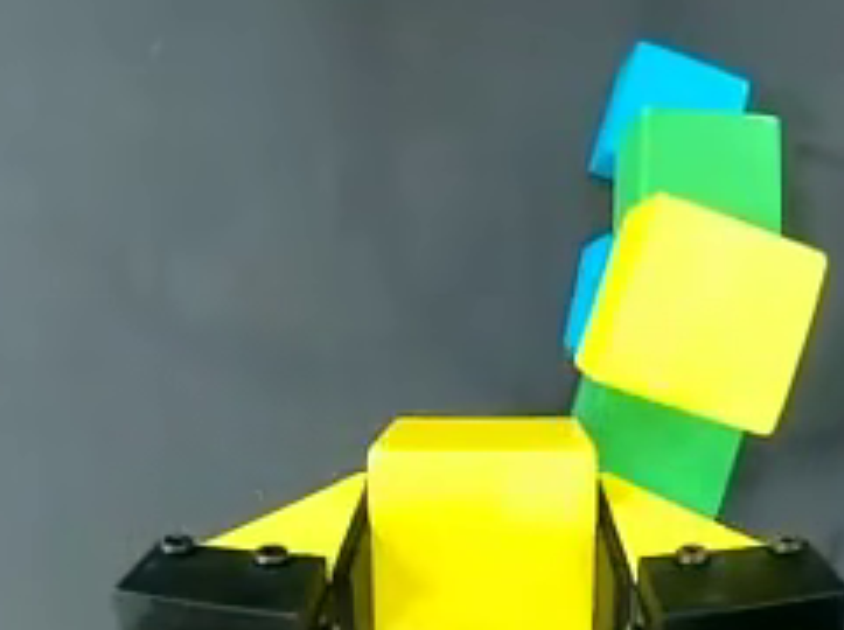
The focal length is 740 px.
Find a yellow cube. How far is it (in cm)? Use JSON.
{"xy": [702, 320], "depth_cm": 10.7}
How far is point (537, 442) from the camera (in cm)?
9.7
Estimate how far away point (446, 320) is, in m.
0.195
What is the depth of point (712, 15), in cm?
20.6
